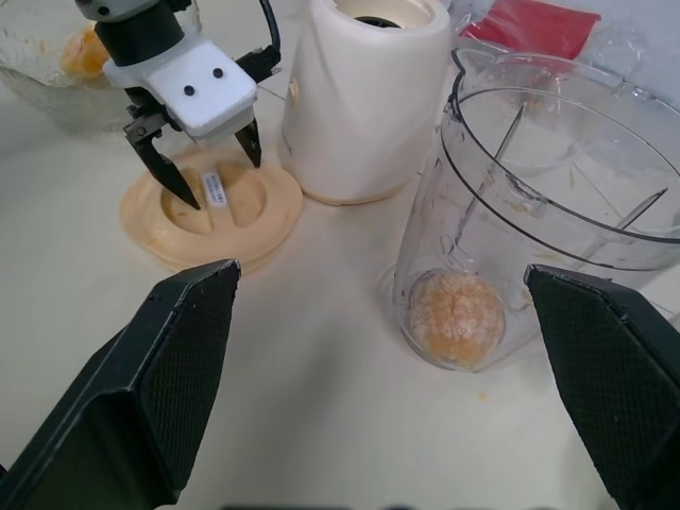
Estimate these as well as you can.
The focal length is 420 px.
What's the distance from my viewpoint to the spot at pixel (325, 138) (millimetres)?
322 millimetres

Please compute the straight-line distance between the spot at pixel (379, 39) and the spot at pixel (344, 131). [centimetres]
6.7 centimetres

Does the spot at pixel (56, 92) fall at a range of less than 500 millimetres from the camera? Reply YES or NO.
YES

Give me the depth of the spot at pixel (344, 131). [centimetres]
31.7 centimetres

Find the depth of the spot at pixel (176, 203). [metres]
0.327 metres

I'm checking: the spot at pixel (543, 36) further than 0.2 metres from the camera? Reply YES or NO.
YES

